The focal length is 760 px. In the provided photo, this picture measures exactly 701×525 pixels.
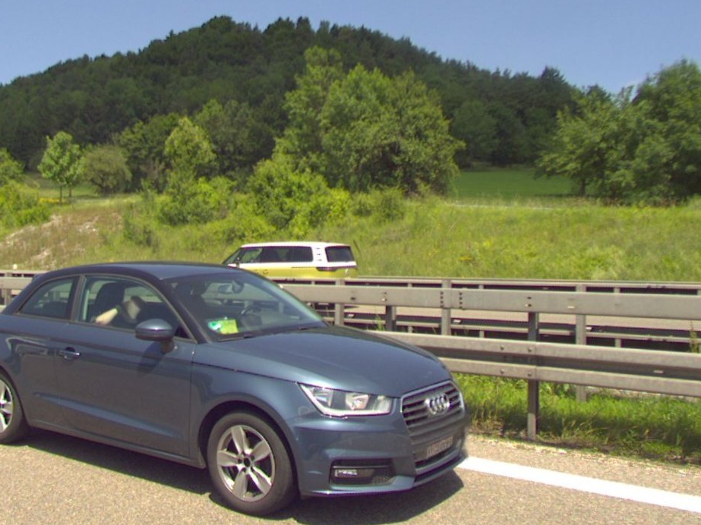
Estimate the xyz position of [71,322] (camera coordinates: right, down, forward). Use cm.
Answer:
(-184, 39, 480)

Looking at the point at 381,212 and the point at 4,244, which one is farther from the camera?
the point at 4,244

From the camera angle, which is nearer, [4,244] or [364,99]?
[4,244]

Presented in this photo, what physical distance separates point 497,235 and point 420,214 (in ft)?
12.6

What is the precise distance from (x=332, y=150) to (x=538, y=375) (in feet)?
176

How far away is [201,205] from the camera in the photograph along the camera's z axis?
145 ft

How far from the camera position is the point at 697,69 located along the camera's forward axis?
56180mm

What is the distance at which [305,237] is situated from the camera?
3836 centimetres

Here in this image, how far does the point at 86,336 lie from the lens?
4.90 metres

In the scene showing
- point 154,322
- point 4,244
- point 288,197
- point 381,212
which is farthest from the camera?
point 4,244

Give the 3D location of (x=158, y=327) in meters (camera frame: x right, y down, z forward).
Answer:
(-1.30, 0.43, 5.02)

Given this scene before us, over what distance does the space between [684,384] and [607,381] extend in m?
0.49

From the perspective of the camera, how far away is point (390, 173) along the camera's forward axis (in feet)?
188

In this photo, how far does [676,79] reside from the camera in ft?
178

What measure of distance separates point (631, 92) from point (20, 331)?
56197 mm

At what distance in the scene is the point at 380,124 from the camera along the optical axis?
5871 cm

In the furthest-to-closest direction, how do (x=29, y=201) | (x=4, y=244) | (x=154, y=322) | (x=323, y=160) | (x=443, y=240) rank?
1. (x=323, y=160)
2. (x=29, y=201)
3. (x=4, y=244)
4. (x=443, y=240)
5. (x=154, y=322)

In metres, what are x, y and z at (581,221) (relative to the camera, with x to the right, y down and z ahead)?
(8.89, -1.61, 32.64)

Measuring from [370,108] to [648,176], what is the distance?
61.8 ft

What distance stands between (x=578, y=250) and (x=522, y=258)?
189 cm

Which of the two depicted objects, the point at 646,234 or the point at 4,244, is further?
the point at 4,244

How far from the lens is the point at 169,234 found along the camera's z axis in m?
44.2

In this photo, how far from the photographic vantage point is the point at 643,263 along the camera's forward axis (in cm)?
2752
